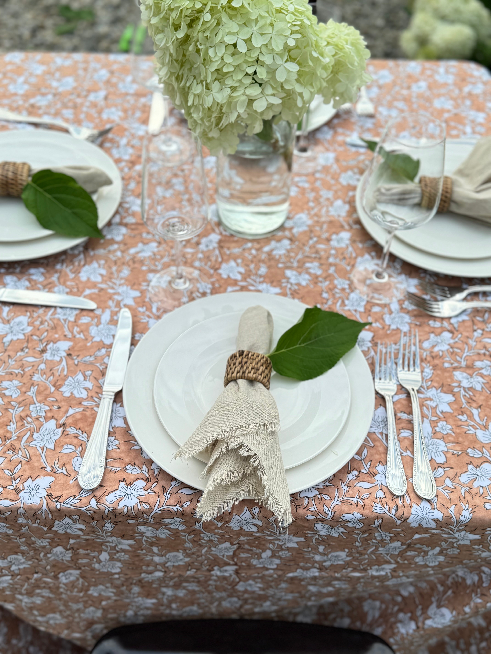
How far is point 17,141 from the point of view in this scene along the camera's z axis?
105 centimetres

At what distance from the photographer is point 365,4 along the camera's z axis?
11.6ft

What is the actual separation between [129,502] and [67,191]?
0.54m

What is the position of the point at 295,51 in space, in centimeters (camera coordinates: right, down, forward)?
(6, -34, 64)

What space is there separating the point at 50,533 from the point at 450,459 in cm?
53

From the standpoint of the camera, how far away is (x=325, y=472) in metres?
0.64

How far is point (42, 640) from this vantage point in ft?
3.30

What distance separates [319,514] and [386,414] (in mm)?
177

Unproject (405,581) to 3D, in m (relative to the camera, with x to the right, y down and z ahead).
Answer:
(0.25, 0.39, 0.81)

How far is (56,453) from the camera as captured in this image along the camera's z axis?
26.7 inches

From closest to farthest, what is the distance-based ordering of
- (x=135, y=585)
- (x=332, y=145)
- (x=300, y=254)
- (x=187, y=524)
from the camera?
1. (x=187, y=524)
2. (x=135, y=585)
3. (x=300, y=254)
4. (x=332, y=145)

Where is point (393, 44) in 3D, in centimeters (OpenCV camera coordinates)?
(91, -174, 322)

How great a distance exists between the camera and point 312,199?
1.05 meters

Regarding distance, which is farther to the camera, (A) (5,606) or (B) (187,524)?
(A) (5,606)

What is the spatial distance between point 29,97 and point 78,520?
1.01 meters

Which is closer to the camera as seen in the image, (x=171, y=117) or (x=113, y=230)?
(x=113, y=230)

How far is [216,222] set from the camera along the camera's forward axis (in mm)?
1006

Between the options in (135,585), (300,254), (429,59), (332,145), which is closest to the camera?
(135,585)

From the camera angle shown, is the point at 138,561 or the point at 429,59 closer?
the point at 138,561

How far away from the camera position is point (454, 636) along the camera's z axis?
1016mm

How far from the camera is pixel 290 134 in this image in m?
0.87

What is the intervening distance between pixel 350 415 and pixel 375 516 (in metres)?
0.13

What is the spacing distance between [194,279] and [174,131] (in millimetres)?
449
